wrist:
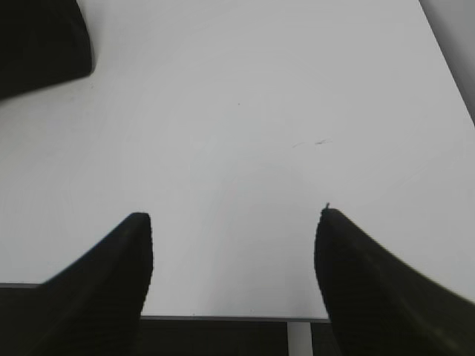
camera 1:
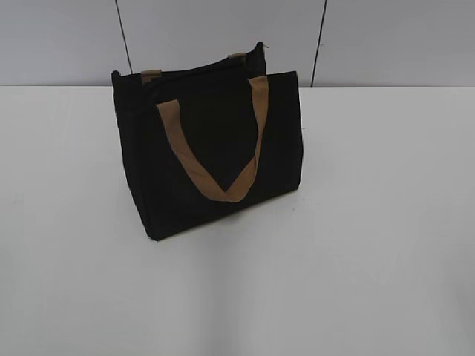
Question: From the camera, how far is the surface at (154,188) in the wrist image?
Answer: 28.3 cm from the camera.

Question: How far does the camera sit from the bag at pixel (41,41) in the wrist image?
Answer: Estimated at 30.5 cm.

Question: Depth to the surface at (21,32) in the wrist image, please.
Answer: Looks like 29.3 cm.

